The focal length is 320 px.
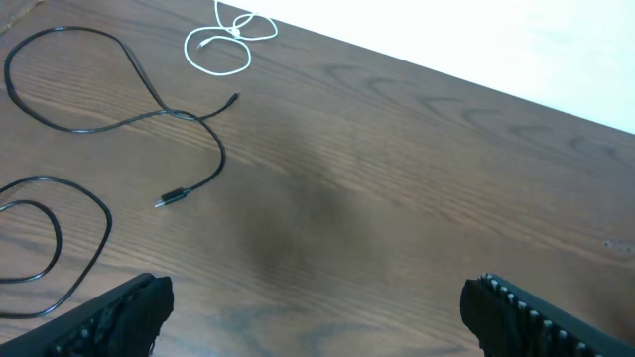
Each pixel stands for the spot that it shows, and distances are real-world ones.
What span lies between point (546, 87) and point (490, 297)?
760mm

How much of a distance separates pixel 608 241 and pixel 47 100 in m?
0.937

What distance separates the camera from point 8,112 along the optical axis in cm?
45.0

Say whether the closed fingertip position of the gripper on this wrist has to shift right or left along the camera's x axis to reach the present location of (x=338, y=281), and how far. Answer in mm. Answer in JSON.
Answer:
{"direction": "right", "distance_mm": 26}

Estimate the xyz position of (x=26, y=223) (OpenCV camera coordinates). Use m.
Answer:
(-0.357, 0.054, 0.387)

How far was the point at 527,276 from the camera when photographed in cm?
49.1

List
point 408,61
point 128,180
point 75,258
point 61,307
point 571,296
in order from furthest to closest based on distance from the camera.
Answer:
point 408,61
point 571,296
point 128,180
point 75,258
point 61,307

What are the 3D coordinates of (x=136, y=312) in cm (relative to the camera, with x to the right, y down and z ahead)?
(-4.4, 3.2, 7.6)

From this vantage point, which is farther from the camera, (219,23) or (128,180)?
(219,23)

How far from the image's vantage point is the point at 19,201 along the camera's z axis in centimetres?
39.7

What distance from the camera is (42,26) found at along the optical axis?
0.534 metres

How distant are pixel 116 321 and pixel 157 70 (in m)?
0.563

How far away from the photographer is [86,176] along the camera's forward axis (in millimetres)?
430

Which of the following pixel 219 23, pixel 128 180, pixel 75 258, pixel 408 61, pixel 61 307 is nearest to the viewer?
pixel 61 307

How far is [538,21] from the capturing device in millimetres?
566

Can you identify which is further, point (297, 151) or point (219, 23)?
point (219, 23)

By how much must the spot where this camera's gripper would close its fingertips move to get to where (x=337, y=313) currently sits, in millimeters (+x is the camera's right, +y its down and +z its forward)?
(24, 139, 315)

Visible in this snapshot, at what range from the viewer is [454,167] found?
56.8 cm

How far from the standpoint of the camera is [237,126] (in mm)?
516

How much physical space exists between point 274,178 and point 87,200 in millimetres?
245

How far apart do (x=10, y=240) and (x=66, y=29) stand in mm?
372

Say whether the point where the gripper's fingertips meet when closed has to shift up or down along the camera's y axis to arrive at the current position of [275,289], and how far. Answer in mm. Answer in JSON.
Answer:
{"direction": "down", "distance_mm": 107}

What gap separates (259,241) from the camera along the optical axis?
43.5 cm

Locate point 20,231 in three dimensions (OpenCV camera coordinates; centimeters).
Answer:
(-35.9, 6.3, 38.2)

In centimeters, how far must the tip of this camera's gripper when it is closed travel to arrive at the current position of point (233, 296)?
33.7

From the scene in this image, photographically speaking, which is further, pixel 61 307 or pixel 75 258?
pixel 75 258

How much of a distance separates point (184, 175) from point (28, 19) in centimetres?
39.9
